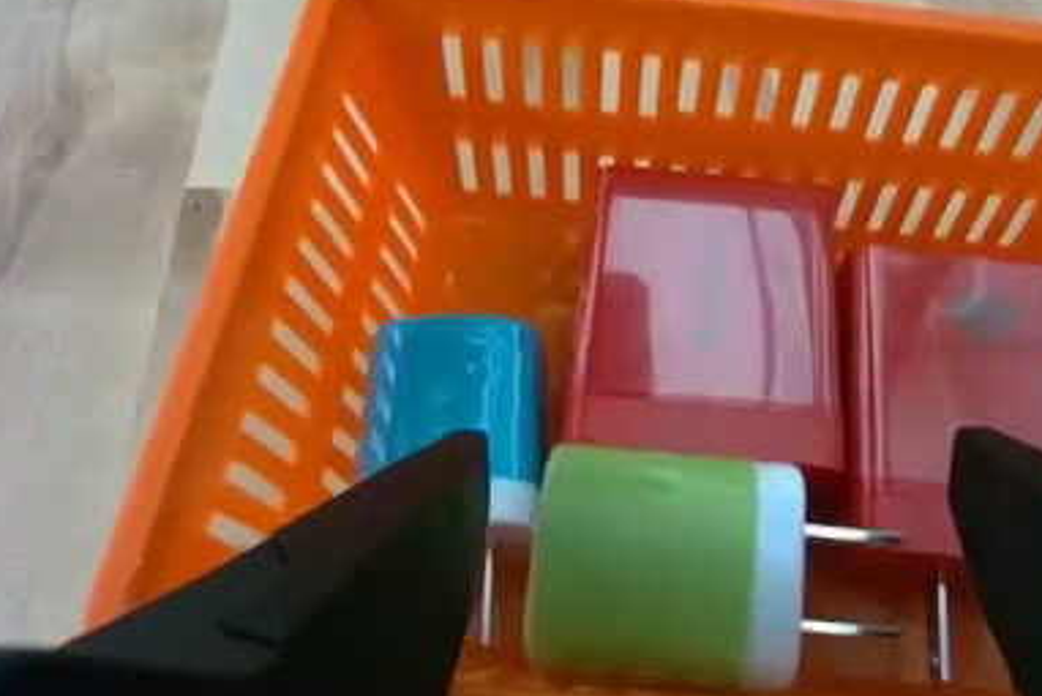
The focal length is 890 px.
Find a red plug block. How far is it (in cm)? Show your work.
Location: (707, 323)
Edges: (582, 311), (833, 345)
Span in pixels = sqrt((833 - 582)^2 + (345 - 311)^2) = 253 px
True span ≈ 4.2 cm
Distance from the camera = focal length * true span / span in pixels = 890 * 4.2 / 253 = 14.8 cm
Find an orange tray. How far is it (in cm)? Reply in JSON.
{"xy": [1010, 137], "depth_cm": 16.1}
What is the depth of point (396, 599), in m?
0.08
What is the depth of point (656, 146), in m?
0.17
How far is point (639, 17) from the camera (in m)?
0.15
